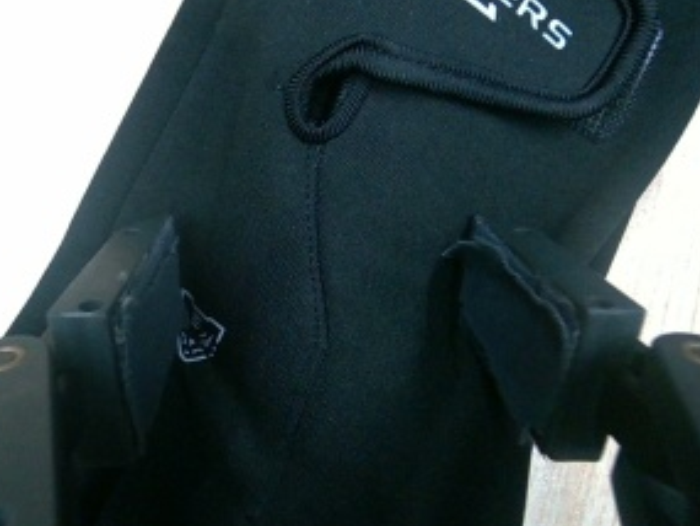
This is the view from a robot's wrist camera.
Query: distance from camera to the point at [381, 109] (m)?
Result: Estimated at 0.090 meters.
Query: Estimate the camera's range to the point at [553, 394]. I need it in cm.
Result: Depth: 6.9 centimeters.
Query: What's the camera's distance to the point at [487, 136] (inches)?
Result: Somewhere near 3.7 inches.
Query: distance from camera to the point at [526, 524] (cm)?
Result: I'd say 11.3 centimeters.
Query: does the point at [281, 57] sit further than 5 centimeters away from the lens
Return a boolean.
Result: true
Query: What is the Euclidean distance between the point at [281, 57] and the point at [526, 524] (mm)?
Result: Best guess: 102 millimeters.
